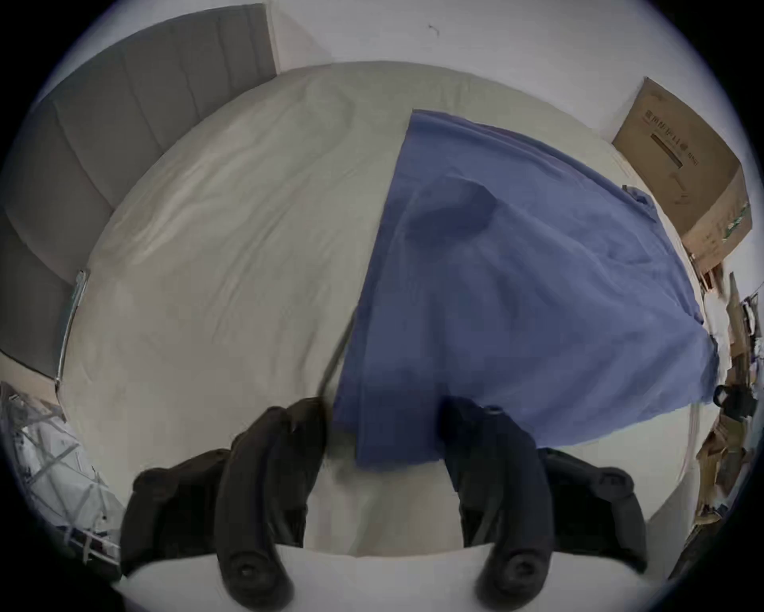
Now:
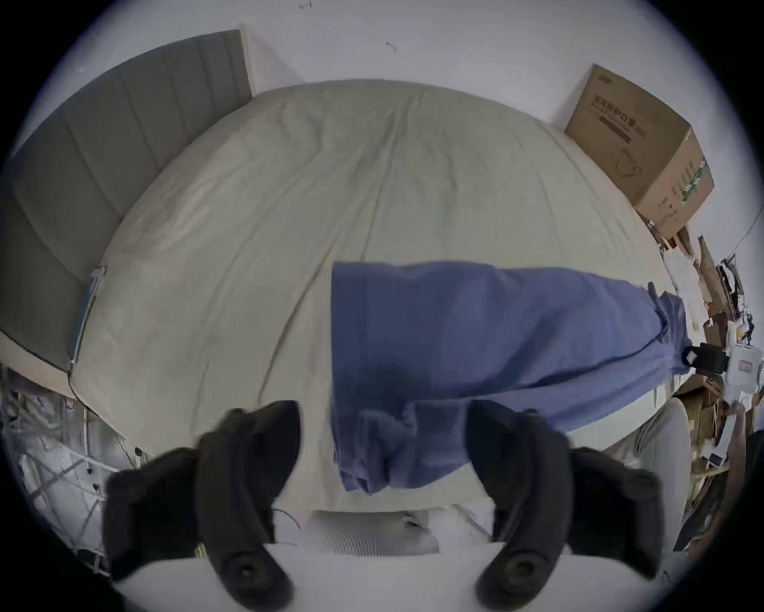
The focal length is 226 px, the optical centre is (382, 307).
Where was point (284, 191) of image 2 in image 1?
[296, 189]
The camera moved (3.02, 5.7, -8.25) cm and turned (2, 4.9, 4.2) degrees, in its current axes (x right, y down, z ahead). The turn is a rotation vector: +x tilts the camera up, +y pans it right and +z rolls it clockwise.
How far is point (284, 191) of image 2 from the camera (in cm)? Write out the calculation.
Same point in image 1: (296, 189)
Lens distortion: too large to triangulate
Estimated depth ~ 23.3 cm
